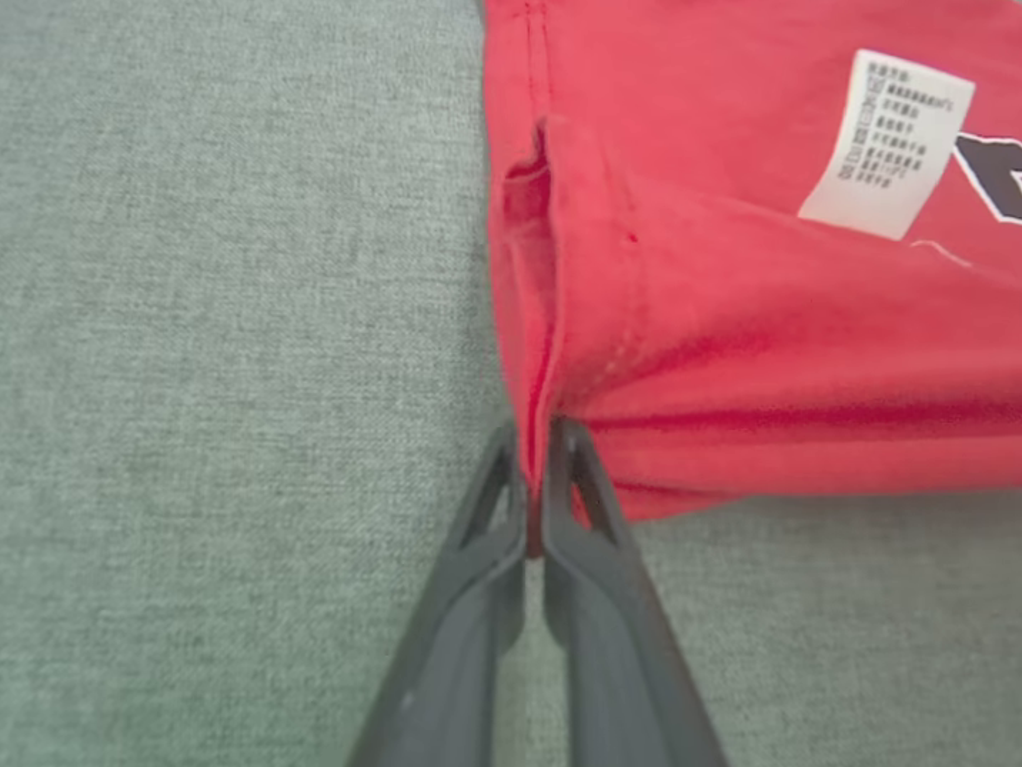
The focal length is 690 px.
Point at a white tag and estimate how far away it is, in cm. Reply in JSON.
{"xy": [908, 102], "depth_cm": 12.7}
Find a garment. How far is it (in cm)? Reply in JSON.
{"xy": [788, 354], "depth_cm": 12.9}
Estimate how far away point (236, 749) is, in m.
0.100
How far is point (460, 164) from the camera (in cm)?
16.3
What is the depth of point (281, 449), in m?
0.122
